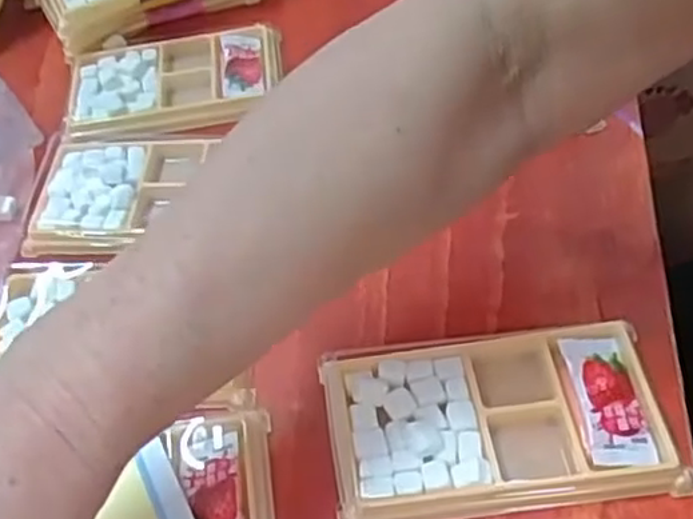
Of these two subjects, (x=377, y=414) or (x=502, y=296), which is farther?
(x=502, y=296)

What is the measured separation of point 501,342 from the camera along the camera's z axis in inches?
14.52

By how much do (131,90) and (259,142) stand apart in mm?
256

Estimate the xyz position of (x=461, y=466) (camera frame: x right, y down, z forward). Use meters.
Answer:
(0.046, 0.083, 0.331)

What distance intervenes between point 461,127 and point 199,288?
4.17 inches

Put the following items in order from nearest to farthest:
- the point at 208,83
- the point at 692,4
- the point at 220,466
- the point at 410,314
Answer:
the point at 692,4, the point at 220,466, the point at 410,314, the point at 208,83

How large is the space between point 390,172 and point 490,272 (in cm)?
14.2

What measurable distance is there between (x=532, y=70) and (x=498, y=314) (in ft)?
0.424

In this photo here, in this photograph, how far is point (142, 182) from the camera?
0.444 metres

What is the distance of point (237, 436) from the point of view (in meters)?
0.350

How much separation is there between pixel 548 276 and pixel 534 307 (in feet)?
0.068

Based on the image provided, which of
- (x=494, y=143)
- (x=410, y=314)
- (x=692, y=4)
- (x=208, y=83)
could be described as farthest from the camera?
(x=208, y=83)

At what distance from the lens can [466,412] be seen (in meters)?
0.344

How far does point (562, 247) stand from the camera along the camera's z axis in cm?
41.1

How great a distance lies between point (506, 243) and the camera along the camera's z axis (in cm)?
41.3

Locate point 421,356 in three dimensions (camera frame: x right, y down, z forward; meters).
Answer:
(0.033, 0.043, 0.364)

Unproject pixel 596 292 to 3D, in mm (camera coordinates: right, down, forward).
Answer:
(116, 16, 392)

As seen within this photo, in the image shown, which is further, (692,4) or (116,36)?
(116,36)

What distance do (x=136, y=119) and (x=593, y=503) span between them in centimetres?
32.3

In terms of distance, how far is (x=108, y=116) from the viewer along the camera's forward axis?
48.0 cm

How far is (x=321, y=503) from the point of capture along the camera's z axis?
341mm

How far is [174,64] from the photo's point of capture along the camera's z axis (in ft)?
1.734

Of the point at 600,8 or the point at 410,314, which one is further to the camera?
the point at 410,314
